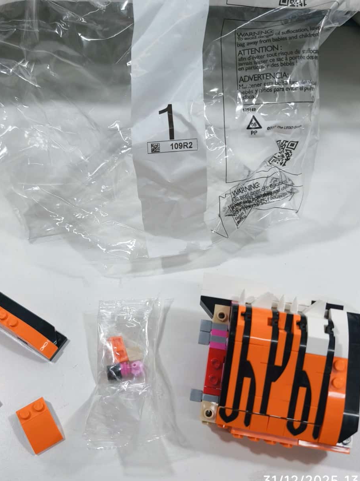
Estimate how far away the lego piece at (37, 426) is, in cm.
25.0
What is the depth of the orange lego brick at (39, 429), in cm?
25.0
